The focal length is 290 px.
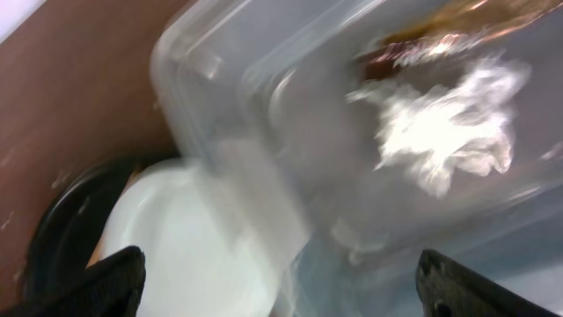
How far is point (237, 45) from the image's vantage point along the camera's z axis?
242 mm

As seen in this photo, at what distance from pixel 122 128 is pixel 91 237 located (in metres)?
0.123

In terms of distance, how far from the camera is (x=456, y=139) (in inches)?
7.36

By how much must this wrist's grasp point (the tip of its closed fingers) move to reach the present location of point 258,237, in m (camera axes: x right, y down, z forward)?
(-0.017, 0.031, 0.141)

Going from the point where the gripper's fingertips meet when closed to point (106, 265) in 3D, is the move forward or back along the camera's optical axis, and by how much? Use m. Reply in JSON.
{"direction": "back", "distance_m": 0.018}

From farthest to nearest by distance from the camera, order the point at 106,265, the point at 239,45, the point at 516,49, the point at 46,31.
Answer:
the point at 46,31
the point at 239,45
the point at 516,49
the point at 106,265

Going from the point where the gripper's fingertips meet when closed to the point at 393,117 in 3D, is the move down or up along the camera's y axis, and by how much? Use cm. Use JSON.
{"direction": "up", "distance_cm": 6.3}

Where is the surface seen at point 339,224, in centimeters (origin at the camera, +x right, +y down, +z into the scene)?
(4.6, 5.1, 21.8)

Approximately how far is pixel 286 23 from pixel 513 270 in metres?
0.237

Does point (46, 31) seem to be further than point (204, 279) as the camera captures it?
Yes

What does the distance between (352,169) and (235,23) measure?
0.513 feet

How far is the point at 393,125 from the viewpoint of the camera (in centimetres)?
20.2

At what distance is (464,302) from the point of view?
0.233 feet

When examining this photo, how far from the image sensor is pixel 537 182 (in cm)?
17.7

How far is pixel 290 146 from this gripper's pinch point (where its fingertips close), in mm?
140

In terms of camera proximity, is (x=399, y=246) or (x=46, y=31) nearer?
(x=399, y=246)

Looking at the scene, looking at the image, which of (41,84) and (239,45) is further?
(41,84)

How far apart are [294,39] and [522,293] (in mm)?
237

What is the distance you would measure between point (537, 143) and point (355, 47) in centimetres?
13.0

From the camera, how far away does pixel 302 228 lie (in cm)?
22.3

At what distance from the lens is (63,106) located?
31.2 cm

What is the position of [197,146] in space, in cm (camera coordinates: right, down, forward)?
(-7.0, -0.9, 24.5)

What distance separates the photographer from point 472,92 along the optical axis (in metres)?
0.181

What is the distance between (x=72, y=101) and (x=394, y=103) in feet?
1.069

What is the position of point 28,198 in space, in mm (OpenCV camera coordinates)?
(-297, 48, 335)

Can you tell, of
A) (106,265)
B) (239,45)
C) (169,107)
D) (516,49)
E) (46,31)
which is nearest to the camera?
(106,265)

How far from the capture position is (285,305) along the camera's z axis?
22.0cm
